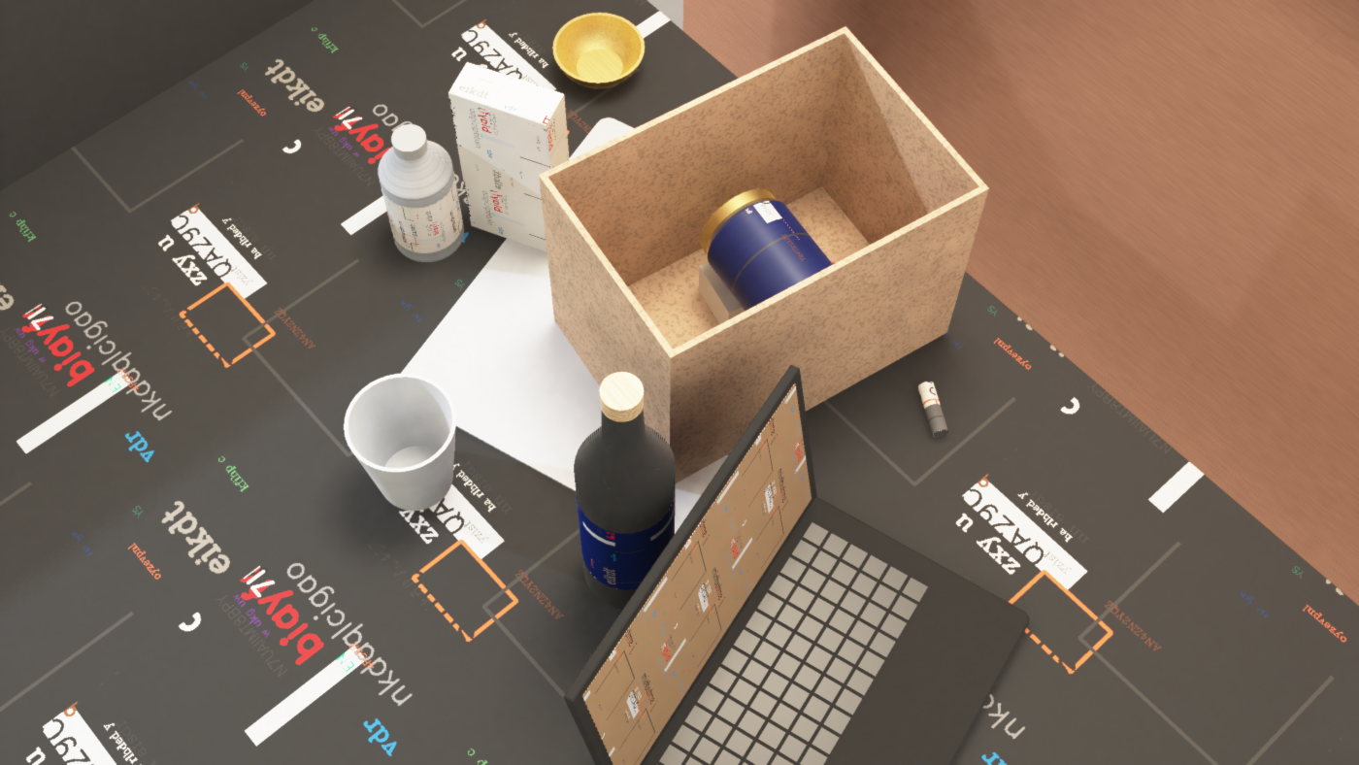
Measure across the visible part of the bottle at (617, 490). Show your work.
Actual size ≈ 7.3 cm
Endpoints: (576, 490), (675, 490)
Apparent size = 675 − 576 = 99 px
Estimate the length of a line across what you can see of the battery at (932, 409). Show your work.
Actual size ≈ 5.1 cm
Endpoints: (925, 383), (941, 436)
Apparent size = √((941 − 925)² + (436 − 383)²) = 55 px
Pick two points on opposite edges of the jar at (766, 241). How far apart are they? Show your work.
Actual size ≈ 8.2 cm
Endpoints: (720, 277), (796, 220)
Apparent size = √((796 − 720)² + (277 − 220)²) = 95 px
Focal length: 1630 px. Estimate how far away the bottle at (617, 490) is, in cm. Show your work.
Distance = focal length × actual size / apparent size = 1630 × 7.3 / 99 = 120.2 cm
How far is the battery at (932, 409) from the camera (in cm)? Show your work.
Distance = focal length × actual size / apparent size = 1630 × 5.1 / 55 = 151.1 cm
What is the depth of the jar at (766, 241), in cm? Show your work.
Distance = focal length × actual size / apparent size = 1630 × 8.2 / 95 = 140.7 cm
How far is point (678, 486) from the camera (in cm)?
141.4
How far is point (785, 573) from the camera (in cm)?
136.4
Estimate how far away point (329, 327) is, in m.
1.494
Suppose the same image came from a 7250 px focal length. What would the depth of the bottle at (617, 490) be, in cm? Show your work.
Distance = focal length × actual size / apparent size = 7250 × 7.3 / 99 = 534.6 cm
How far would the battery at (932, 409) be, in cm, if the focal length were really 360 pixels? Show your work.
Distance = focal length × actual size / apparent size = 360 × 5.1 / 55 = 33.4 cm
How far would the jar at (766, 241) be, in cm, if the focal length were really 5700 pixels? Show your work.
Distance = focal length × actual size / apparent size = 5700 × 8.2 / 95 = 492.0 cm
